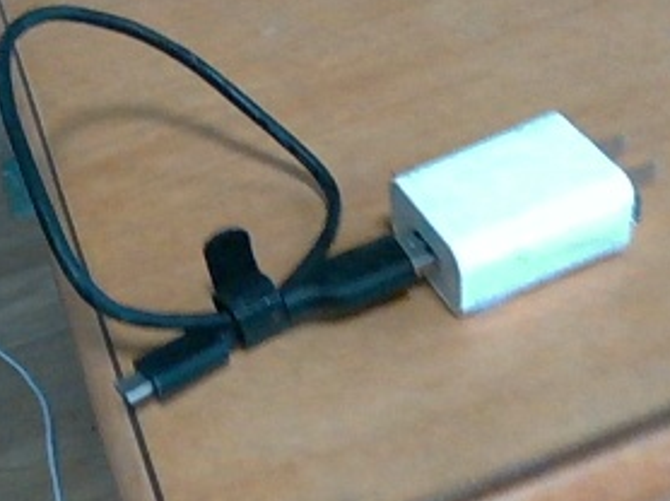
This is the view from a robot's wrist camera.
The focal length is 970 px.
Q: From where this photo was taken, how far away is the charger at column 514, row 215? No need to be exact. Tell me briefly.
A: The camera is 235 millimeters from the charger at column 514, row 215.
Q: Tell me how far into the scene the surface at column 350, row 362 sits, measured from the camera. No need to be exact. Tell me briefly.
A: It's 234 millimeters away.
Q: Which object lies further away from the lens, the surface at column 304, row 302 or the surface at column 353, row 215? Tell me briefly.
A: The surface at column 353, row 215.
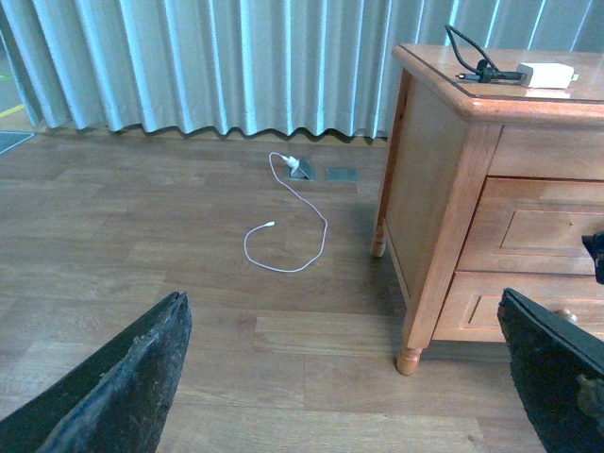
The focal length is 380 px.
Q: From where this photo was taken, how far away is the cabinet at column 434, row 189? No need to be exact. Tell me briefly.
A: The camera is 532 millimeters from the cabinet at column 434, row 189.
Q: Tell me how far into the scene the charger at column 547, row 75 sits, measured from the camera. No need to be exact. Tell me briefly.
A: It's 431 millimeters away.
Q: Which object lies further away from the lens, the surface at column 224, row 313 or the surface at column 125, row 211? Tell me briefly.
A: The surface at column 125, row 211.
